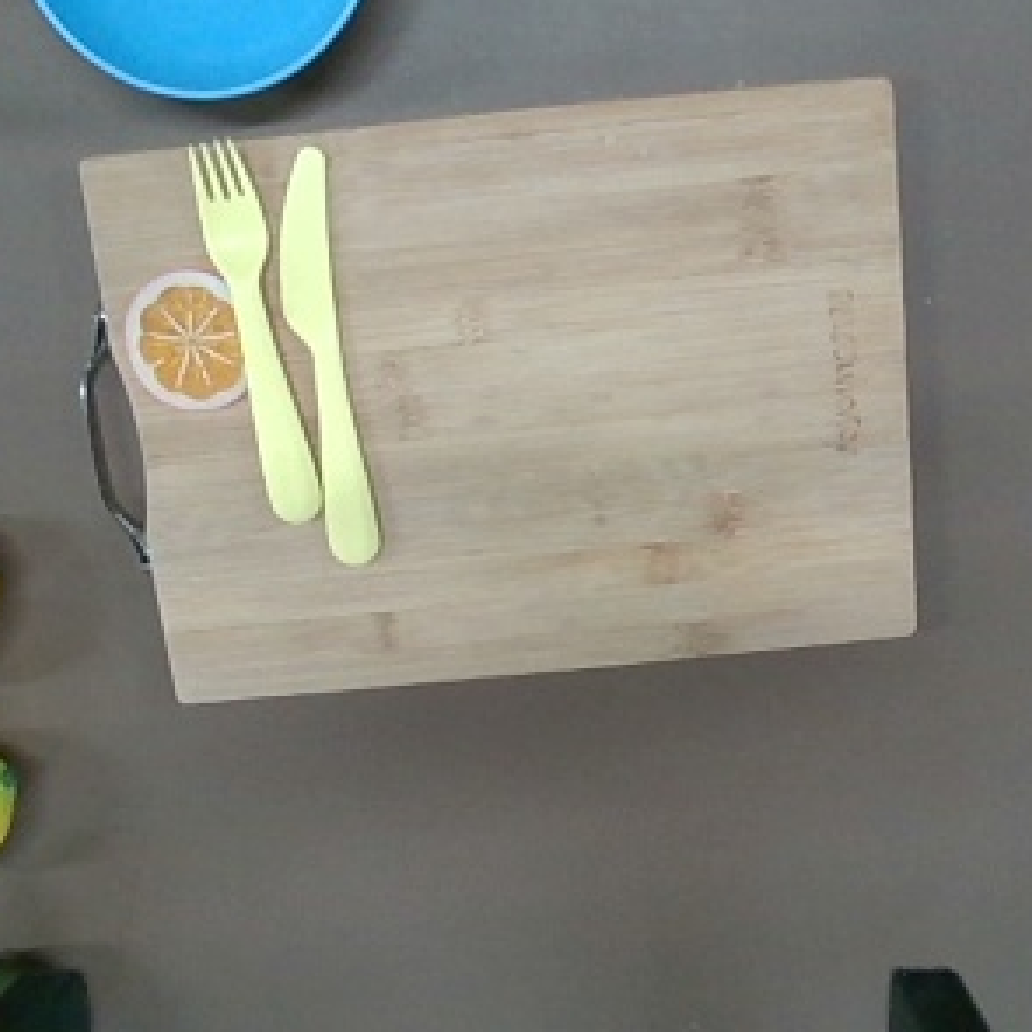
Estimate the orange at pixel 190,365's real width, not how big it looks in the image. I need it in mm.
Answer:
Around 45 millimeters
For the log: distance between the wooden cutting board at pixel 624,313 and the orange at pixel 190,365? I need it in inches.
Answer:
Around 7.1 inches
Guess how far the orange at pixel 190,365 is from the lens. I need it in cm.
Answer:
Around 56.0 centimeters
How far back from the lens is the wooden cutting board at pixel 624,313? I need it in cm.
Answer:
Around 56.1 centimeters
